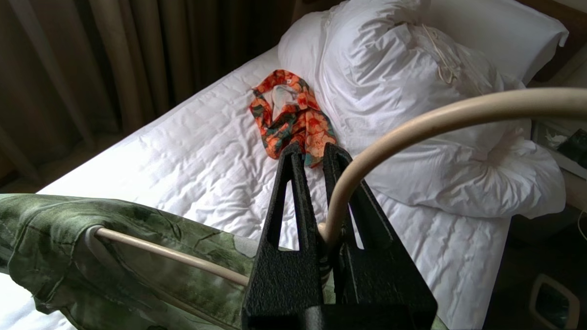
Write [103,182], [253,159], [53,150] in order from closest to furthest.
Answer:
[103,182]
[253,159]
[53,150]

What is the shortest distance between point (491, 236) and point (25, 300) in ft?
4.22

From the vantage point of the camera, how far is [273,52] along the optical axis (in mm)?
1431

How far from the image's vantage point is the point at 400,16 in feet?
3.31

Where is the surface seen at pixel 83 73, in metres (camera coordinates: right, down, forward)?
(-1.102, -0.481, 1.617)

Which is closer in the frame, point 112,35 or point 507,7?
point 507,7

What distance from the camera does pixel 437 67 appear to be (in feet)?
3.11

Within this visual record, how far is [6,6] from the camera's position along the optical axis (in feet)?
4.15

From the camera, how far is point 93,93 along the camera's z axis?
1.71 m

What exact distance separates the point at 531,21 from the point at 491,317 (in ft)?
4.05

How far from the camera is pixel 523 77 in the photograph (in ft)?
4.04

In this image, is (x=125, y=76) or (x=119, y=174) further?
(x=125, y=76)

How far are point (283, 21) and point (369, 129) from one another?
4.406 ft

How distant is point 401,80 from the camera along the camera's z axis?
0.95m

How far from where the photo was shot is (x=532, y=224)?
5.231 ft

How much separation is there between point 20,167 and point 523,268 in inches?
103.81

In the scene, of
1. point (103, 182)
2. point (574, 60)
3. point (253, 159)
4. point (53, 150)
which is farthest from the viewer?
point (53, 150)

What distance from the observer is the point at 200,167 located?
3.277 feet

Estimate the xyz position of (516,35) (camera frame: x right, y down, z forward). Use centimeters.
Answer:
(82.2, -47.9, 115.5)

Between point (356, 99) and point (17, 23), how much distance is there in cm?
147.3

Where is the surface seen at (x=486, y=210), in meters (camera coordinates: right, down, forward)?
(0.618, 0.147, 1.006)

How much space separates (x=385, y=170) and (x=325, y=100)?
12.74 inches

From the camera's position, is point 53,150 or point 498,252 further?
point 53,150
